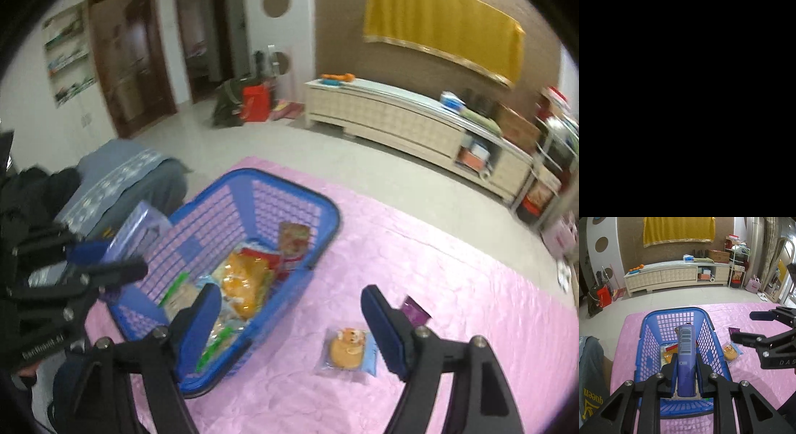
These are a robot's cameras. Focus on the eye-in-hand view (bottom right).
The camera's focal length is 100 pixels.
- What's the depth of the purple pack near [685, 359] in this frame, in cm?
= 9.9
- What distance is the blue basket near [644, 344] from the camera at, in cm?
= 22.3
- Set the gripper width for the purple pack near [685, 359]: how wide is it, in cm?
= 1.8
